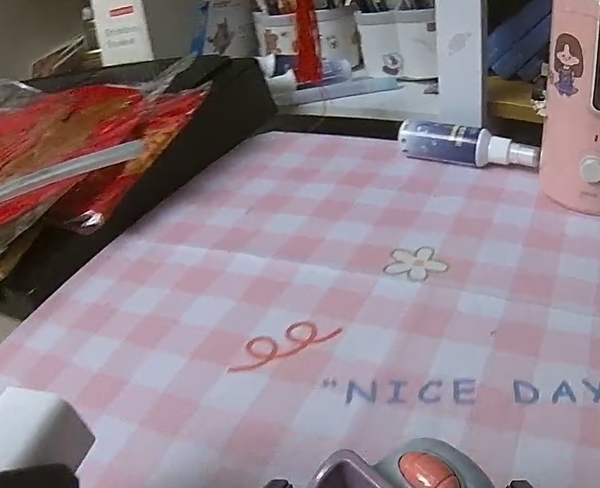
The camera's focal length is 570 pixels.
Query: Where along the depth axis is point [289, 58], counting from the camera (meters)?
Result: 0.705m
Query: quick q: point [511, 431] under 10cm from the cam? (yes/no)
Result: no
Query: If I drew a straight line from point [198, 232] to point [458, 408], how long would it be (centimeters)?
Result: 25.4cm
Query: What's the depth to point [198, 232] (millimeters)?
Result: 443mm
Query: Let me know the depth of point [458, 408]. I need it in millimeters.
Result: 260mm
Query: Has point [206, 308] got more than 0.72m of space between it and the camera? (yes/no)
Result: no
